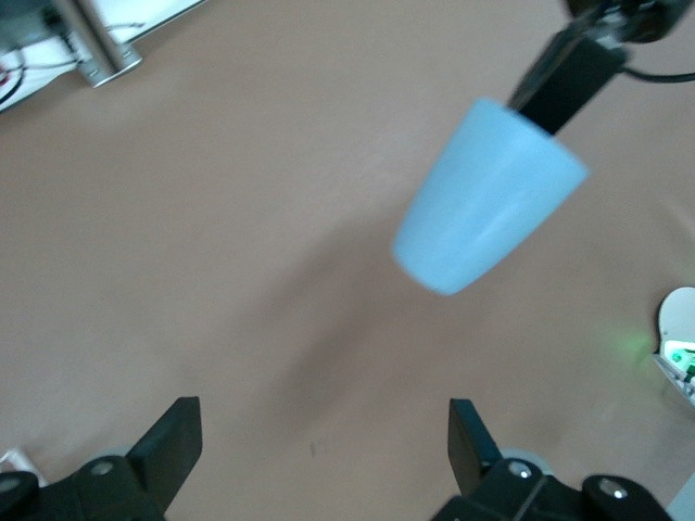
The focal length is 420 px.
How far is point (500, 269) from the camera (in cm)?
73.9
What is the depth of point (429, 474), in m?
0.67
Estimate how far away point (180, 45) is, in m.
0.68
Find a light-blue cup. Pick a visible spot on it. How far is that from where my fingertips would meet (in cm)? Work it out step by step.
Where the fingertips would meet: at (324, 424), depth ≈ 16.4 cm
Light-blue cup: at (503, 174), depth ≈ 29.1 cm
Forward = object depth − fingertip depth = 29.1 − 16.4 = 12.7 cm
Right of the fingertips ≈ 11.6 cm
Down from the fingertips ≈ -12.5 cm
Straight-line distance = √(forward² + right² + down²) = √(12.7² + 11.6² + (-12.5)²) = 21.3 cm
